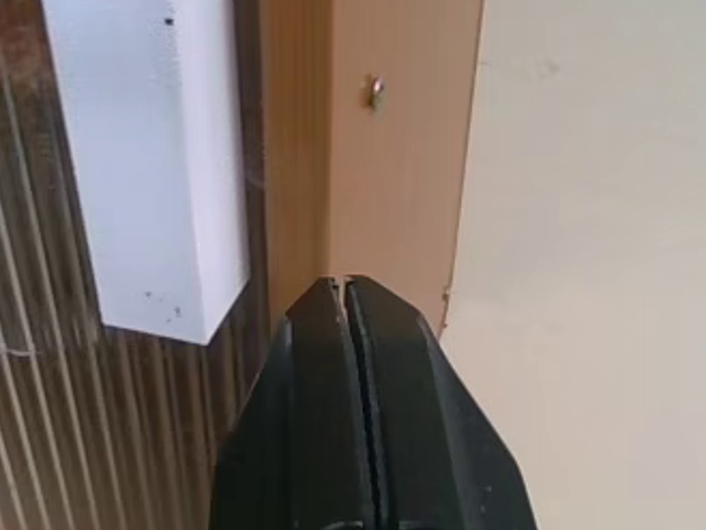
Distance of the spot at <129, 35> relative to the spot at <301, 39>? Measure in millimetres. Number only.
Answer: 21
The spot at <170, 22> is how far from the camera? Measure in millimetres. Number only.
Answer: 95
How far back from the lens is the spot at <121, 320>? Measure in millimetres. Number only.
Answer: 131
